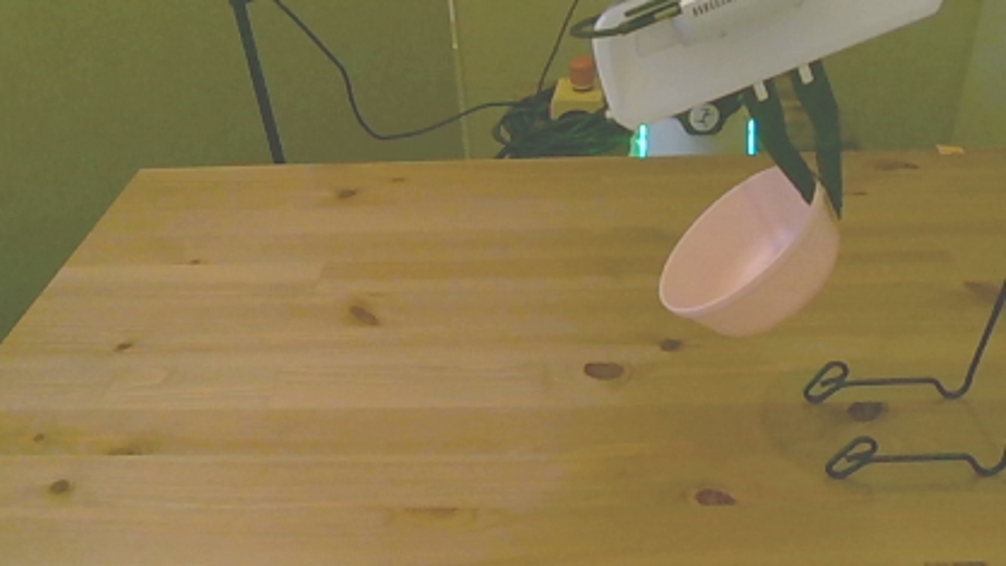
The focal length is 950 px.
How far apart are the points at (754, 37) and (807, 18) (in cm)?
3.1
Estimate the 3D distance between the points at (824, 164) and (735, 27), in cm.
9.9
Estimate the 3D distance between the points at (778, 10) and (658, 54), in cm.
7.1
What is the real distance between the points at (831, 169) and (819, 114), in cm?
3.5
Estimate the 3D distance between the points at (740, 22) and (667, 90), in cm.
5.6
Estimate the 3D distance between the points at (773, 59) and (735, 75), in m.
0.023
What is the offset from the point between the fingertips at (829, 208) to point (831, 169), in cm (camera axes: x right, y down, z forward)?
-0.4, -2.3, -1.9
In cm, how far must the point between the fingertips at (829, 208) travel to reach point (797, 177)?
3.3
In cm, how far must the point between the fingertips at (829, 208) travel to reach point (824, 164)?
3.3
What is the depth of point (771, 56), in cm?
54.5
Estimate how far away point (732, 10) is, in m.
0.542
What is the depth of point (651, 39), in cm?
55.4
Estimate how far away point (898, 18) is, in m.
0.529
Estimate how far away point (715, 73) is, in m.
0.553
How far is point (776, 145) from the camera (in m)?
0.569
